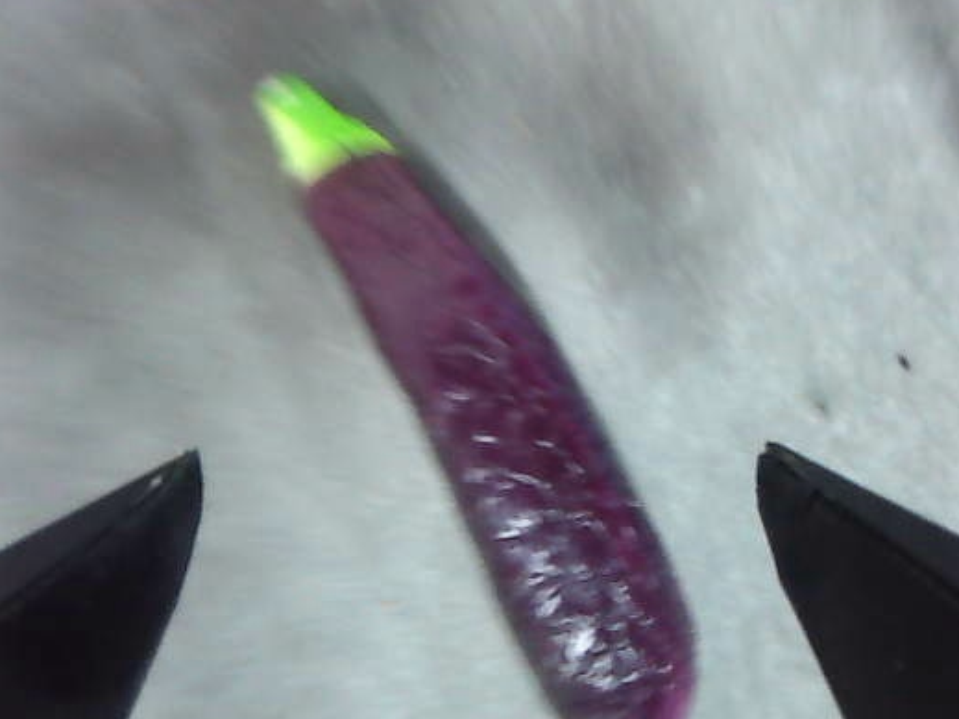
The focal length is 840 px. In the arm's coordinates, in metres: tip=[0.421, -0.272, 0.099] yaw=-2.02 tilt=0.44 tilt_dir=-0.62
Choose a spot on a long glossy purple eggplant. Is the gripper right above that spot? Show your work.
Long glossy purple eggplant: pixel (562, 531)
Going straight down, the gripper lands at: (464, 448)
Gap right in the picture ≈ 0.022 m
Gap up in the picture ≈ -0.017 m
Picture right, in the arm's axes = (cos(yaw), sin(yaw)) = (cos(-2.02), sin(-2.02)) = (-0.434, -0.901)
Picture up, in the arm's axes = (-sin(yaw), cos(yaw)) = (0.901, -0.434)
Move = gap right × picture right + gap up × picture up = 0.022 × (-0.434, -0.901) + (-0.017) × (0.901, -0.434) = (-0.025, -0.012) m
New position = tip + move = (0.421, -0.272) + (-0.025, -0.012) = (0.396, -0.284) m
Length of the move = √((-0.025)² + (-0.012)²) = 0.028 m
Lined up (within 0.02 m)? 0.028 ≥ 0.02, so no
